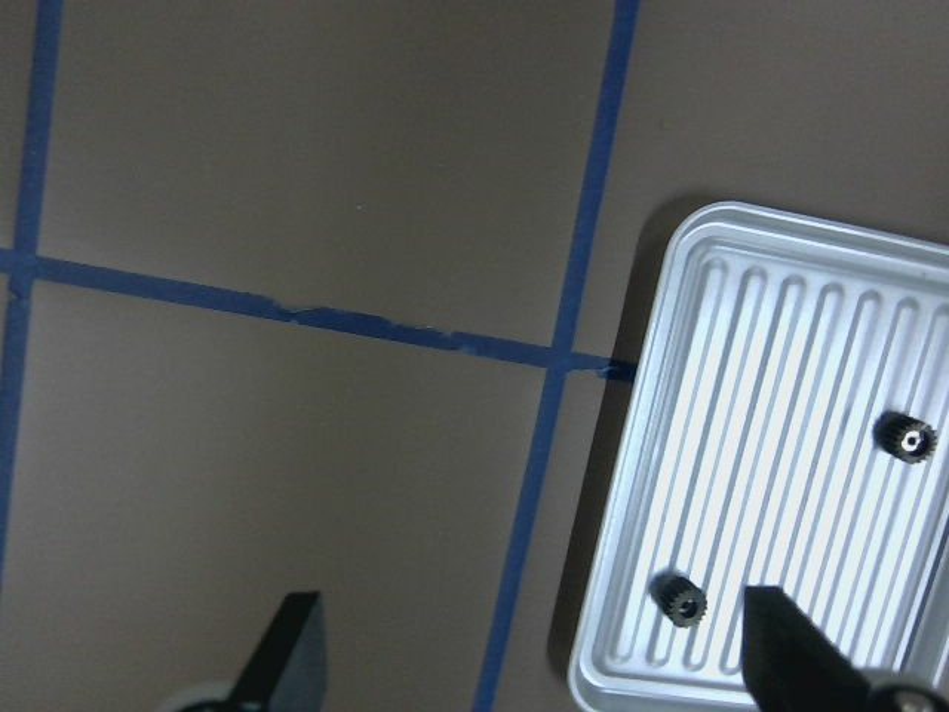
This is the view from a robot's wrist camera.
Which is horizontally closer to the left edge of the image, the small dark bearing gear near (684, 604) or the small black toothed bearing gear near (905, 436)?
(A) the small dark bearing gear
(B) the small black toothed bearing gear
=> A
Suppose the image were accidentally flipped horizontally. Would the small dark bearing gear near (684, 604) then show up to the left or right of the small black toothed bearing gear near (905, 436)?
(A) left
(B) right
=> B
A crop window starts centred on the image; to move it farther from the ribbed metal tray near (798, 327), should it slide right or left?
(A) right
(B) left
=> B
